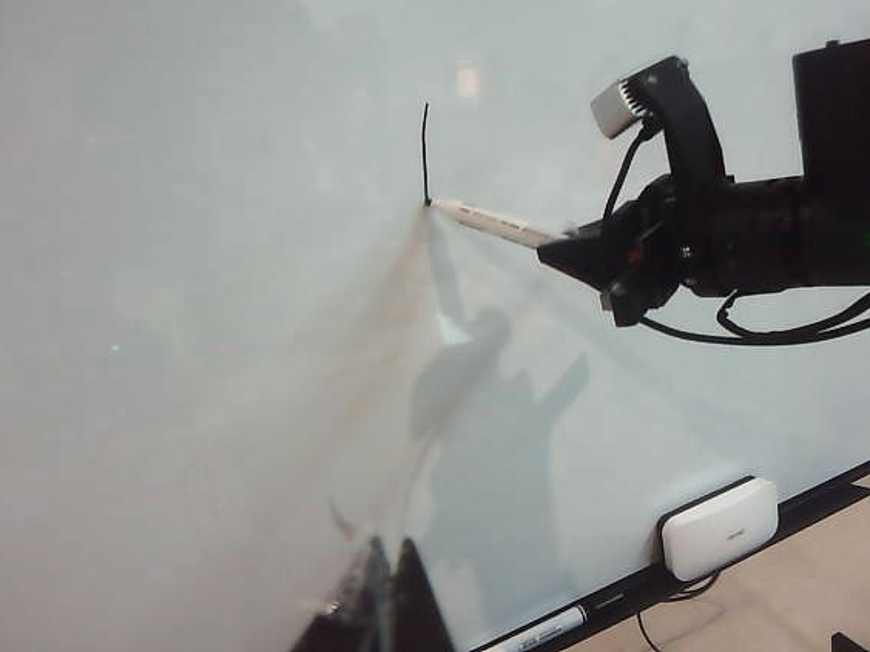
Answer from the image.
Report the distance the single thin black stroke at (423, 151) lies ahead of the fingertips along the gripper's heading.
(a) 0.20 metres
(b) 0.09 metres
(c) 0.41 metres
c
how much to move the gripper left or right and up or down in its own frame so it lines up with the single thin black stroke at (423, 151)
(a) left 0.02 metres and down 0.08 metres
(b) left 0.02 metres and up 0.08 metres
a
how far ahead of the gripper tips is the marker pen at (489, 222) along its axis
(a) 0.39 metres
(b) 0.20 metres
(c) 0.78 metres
a
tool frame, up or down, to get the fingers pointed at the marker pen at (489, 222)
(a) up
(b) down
b
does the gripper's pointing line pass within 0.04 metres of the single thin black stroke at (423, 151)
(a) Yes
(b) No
b
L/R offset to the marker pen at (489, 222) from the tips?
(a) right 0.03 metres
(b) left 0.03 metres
a
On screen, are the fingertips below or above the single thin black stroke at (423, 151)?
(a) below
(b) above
a
